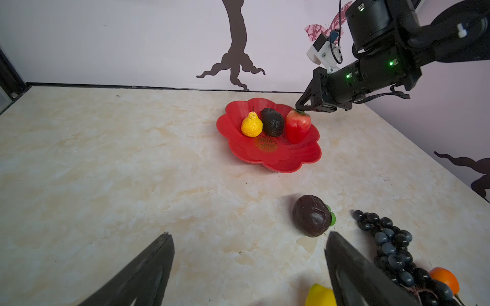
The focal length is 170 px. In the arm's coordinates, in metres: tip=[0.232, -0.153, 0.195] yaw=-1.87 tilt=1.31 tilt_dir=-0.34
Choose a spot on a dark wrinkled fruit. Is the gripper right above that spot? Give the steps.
Dark wrinkled fruit: pixel (312, 216)
Spot straight below the gripper: (222, 304)
Error right in the image ~ 0.127 m
Error up in the image ~ 0.096 m
Image right, in the arm's axes = (cos(yaw), sin(yaw)) = (cos(-1.87), sin(-1.87)) = (-0.295, -0.956)
Image up, in the arm's axes = (-sin(yaw), cos(yaw)) = (0.956, -0.295)
Move = error right * image right + error up * image up = 0.127 * (-0.295, -0.956) + 0.096 * (0.956, -0.295) = (0.054, -0.150) m
New position = tip + move = (0.232, -0.153) + (0.054, -0.150) = (0.286, -0.303) m
Distance to move = sqrt(0.054**2 + (-0.150)**2) = 0.159 m
Lined up (within 0.02 m)? 0.159 >= 0.02, so no
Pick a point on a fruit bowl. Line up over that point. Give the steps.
Fruit bowl: pixel (283, 156)
Spot straight below the gripper: (222, 304)
Error right in the image ~ 0.121 m
Error up in the image ~ 0.262 m
Image right, in the arm's axes = (cos(yaw), sin(yaw)) = (cos(-1.87), sin(-1.87)) = (-0.295, -0.956)
Image up, in the arm's axes = (-sin(yaw), cos(yaw)) = (0.956, -0.295)
Move = error right * image right + error up * image up = 0.121 * (-0.295, -0.956) + 0.262 * (0.956, -0.295) = (0.215, -0.193) m
New position = tip + move = (0.232, -0.153) + (0.215, -0.193) = (0.447, -0.346) m
Distance to move = sqrt(0.215**2 + (-0.193)**2) = 0.289 m
Already lined up (within 0.02 m)? 0.289 >= 0.02, so no
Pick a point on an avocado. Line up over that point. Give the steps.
Avocado: pixel (273, 120)
Spot straight below the gripper: (222, 304)
Error right in the image ~ 0.089 m
Error up in the image ~ 0.329 m
Image right, in the arm's axes = (cos(yaw), sin(yaw)) = (cos(-1.87), sin(-1.87)) = (-0.295, -0.956)
Image up, in the arm's axes = (-sin(yaw), cos(yaw)) = (0.956, -0.295)
Move = error right * image right + error up * image up = 0.089 * (-0.295, -0.956) + 0.329 * (0.956, -0.295) = (0.288, -0.182) m
New position = tip + move = (0.232, -0.153) + (0.288, -0.182) = (0.520, -0.335) m
Distance to move = sqrt(0.288**2 + (-0.182)**2) = 0.341 m
Already lined up (within 0.02 m)? 0.341 >= 0.02, so no
